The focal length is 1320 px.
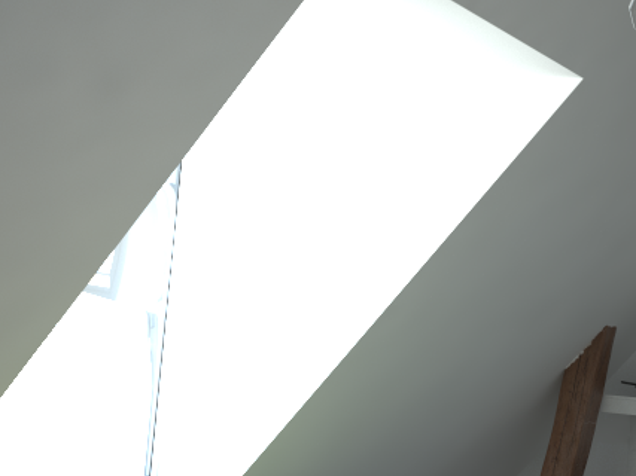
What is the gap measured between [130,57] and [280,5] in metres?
0.41

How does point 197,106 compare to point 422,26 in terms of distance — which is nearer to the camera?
point 197,106

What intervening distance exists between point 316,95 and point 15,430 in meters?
21.5

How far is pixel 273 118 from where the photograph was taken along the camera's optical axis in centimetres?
509

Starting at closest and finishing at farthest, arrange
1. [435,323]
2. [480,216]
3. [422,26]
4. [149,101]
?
[149,101], [422,26], [480,216], [435,323]

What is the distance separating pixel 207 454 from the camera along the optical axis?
199 inches

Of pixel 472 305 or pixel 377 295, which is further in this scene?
pixel 472 305

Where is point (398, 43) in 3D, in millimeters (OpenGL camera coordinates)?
(254, 609, -4159)

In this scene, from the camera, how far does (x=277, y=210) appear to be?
5017 millimetres

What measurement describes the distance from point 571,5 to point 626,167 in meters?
1.22

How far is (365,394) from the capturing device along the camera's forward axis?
5101 millimetres

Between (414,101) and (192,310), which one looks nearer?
(414,101)

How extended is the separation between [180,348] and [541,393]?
1991 millimetres

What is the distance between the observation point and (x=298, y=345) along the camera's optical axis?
4.88 metres

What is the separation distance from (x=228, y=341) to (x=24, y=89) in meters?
2.29

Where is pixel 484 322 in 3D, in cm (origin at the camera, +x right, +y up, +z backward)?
(67, -34, -530)

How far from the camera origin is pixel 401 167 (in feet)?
15.5

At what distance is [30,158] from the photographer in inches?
121

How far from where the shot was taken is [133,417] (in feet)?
88.3

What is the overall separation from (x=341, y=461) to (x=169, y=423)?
0.77m

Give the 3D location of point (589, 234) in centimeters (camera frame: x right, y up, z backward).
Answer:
(110, 1, -531)

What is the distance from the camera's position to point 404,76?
15.1 feet

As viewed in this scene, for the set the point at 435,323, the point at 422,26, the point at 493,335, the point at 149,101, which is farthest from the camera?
the point at 493,335
